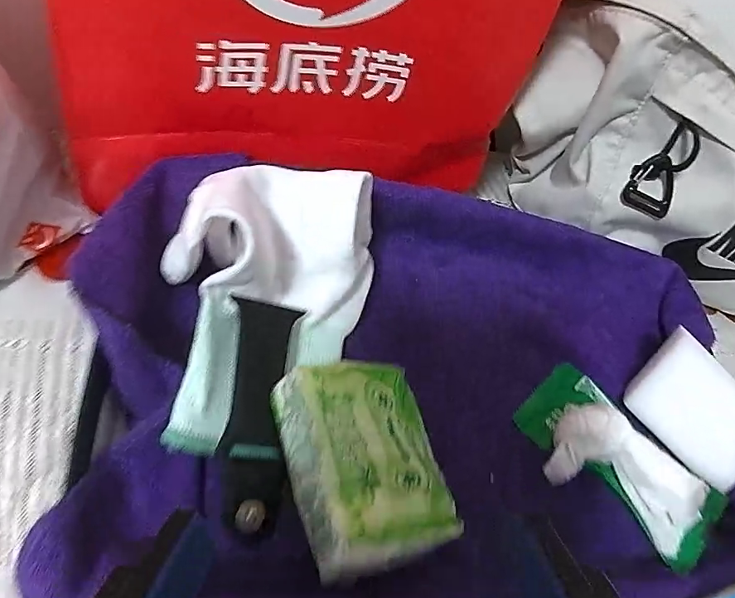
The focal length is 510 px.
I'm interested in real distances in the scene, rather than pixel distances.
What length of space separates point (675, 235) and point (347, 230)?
0.723ft

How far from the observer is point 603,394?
0.257 m

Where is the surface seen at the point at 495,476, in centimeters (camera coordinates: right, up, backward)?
(5.8, -7.8, -21.3)

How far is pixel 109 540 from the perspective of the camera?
141mm

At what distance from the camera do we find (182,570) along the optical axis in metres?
0.085

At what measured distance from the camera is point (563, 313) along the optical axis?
285 mm

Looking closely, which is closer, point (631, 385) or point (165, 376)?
point (165, 376)

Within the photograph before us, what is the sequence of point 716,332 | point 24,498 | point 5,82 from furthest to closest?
point 716,332, point 5,82, point 24,498

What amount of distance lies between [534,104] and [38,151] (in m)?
0.272

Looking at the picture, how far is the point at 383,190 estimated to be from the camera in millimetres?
260

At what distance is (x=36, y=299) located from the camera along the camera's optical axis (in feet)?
0.699

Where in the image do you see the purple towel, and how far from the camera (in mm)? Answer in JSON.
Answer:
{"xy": [450, 308], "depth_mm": 265}

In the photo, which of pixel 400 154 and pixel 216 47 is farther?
pixel 400 154

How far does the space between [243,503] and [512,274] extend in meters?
0.197

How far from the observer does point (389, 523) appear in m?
0.158

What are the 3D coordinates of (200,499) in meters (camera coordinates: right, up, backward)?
(-0.063, -0.073, -0.172)

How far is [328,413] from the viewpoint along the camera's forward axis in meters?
0.168

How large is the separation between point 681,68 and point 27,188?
35.3 cm
